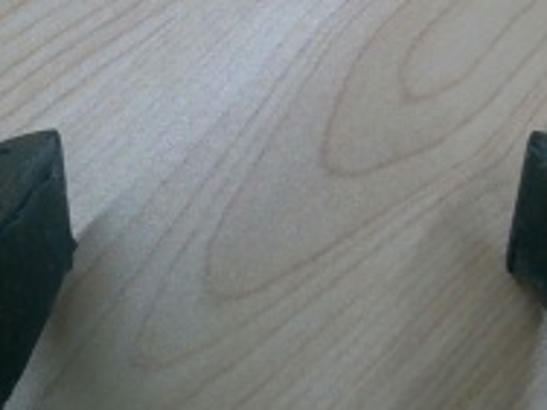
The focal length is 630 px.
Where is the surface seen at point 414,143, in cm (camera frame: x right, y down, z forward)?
(2.5, -1.1, 11.5)

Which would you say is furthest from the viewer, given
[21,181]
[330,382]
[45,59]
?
[45,59]

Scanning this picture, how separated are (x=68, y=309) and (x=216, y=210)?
2.9 cm

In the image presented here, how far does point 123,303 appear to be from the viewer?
0.10m

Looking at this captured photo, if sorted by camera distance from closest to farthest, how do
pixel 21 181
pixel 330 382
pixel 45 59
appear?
pixel 21 181, pixel 330 382, pixel 45 59

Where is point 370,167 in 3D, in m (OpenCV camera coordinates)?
(0.017, -0.007, 0.113)

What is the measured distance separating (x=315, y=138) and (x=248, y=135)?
0.48 inches

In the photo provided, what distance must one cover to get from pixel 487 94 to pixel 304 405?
6.7cm

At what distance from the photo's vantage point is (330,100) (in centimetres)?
11.8

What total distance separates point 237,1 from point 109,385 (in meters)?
0.08

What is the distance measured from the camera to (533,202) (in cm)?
9.0

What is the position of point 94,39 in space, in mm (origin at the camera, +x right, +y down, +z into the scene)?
(-35, -33, 122)

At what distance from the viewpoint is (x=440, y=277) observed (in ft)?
0.34

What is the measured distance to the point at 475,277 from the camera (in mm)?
105

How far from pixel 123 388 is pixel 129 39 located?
66 mm

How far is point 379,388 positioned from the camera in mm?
97

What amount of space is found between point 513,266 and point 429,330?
0.72 inches

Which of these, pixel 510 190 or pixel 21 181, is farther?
pixel 510 190

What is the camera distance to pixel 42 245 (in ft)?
0.27

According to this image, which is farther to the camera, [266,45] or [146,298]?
[266,45]

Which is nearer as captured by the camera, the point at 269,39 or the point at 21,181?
the point at 21,181

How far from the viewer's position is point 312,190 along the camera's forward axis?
0.11 meters

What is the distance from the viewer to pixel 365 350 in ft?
0.33
